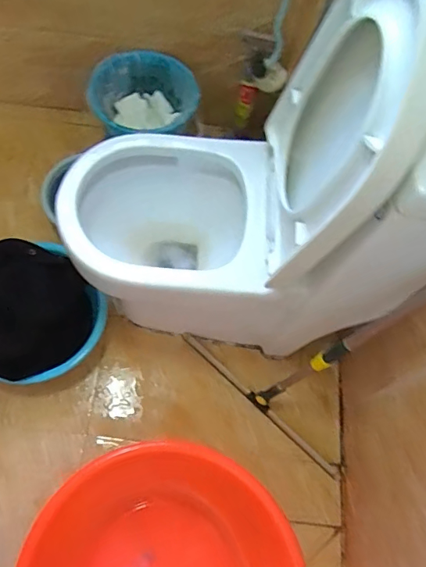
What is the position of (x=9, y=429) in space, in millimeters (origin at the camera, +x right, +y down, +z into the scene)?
(-488, 349, 1033)

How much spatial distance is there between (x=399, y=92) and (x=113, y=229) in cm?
67.8

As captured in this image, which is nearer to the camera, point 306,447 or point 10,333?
point 10,333

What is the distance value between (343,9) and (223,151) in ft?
1.121

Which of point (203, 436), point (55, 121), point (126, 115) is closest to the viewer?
point (203, 436)

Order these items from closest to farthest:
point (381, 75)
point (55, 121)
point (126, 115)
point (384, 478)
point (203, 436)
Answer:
point (381, 75) → point (384, 478) → point (203, 436) → point (126, 115) → point (55, 121)

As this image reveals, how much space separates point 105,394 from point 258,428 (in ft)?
1.236

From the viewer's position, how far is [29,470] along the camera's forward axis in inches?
39.41

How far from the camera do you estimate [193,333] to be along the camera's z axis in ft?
3.822

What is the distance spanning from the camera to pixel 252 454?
1.060m

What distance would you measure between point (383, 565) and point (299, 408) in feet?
1.191

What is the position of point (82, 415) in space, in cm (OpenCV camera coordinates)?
(-31.8, 31.9, 105.6)

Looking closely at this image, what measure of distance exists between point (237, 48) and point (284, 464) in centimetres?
106.3

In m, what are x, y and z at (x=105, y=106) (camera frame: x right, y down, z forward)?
(-0.299, -0.475, 1.228)

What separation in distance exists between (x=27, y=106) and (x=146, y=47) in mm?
459

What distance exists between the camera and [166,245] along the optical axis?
1082mm

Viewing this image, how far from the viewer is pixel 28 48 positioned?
1.243 metres

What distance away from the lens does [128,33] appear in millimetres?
1197

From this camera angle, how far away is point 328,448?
110.0 cm

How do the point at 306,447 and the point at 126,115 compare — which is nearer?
the point at 306,447

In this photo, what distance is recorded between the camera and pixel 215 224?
1061mm

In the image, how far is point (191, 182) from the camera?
99.5cm

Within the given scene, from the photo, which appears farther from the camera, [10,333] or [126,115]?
[126,115]
